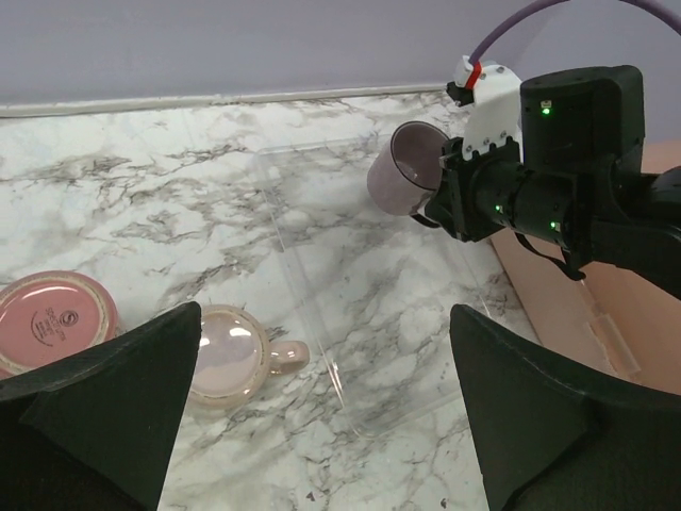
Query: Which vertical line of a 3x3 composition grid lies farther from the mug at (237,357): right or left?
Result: Right.
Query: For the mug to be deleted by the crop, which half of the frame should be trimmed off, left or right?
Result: Left.
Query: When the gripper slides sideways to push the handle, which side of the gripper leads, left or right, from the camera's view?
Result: Left.
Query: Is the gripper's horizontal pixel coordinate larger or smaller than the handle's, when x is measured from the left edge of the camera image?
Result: Larger.
